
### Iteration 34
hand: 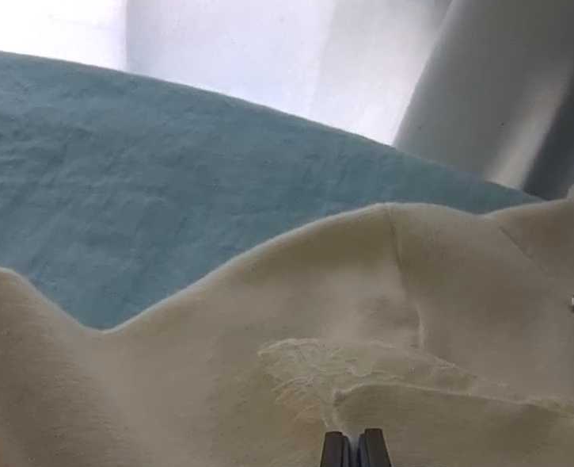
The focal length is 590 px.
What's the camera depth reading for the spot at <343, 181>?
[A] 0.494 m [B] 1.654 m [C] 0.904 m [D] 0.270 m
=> D
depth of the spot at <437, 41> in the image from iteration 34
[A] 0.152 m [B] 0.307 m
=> B

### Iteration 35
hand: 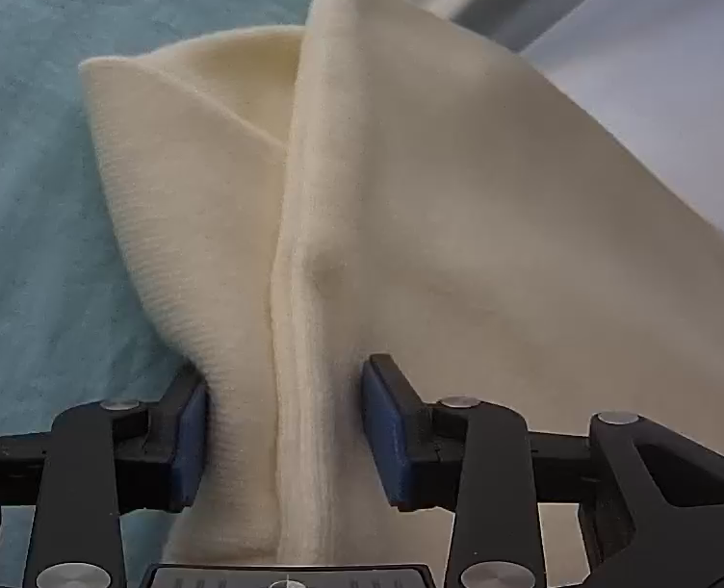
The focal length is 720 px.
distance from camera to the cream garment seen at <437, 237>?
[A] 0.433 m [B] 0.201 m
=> B
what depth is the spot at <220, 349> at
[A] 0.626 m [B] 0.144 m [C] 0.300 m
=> B
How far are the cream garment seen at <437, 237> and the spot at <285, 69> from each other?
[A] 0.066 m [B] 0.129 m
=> A
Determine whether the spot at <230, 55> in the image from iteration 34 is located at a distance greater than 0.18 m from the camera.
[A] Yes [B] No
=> A
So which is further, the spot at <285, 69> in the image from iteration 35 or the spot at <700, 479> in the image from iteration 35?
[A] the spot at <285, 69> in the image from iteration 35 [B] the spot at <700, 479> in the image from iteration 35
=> A
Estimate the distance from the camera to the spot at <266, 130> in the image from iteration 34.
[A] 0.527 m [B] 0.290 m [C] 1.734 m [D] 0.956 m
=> B
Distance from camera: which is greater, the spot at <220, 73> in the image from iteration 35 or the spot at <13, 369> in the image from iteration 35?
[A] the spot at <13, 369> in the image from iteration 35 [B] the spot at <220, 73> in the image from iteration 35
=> B
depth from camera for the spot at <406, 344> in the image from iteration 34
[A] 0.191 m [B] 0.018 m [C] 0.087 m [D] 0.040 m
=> A
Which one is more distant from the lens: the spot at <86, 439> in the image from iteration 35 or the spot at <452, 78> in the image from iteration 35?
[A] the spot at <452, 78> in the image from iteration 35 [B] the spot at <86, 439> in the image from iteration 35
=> A
